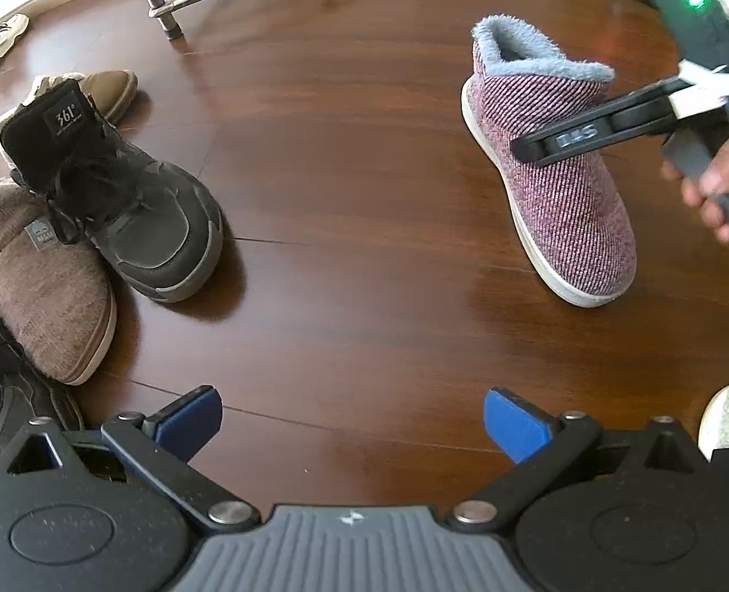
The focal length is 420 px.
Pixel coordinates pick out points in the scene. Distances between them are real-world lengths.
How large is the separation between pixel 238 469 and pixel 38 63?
0.908 meters

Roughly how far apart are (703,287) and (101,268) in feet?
1.801

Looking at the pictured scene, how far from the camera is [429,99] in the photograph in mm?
386

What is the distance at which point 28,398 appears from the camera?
0.256 meters

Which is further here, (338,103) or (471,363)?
(338,103)

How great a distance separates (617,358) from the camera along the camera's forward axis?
0.280m

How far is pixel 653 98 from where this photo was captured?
14.4 centimetres

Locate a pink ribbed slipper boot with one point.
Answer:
(555,170)

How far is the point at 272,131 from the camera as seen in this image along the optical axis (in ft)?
1.276

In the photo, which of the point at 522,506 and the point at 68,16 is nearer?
the point at 522,506

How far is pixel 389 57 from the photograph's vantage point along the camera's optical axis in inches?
16.39

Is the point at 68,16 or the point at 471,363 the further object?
the point at 68,16

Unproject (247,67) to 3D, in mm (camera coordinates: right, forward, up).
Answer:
(-139, 436, 276)

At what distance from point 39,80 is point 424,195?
51.9 cm

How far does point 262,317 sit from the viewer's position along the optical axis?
0.319 metres

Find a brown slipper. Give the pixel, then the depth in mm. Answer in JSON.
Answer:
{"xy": [37, 276], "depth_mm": 282}

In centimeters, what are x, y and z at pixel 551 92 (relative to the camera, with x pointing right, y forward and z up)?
(10.6, 19.9, 11.5)

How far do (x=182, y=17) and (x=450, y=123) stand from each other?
0.489m

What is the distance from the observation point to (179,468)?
0.240ft
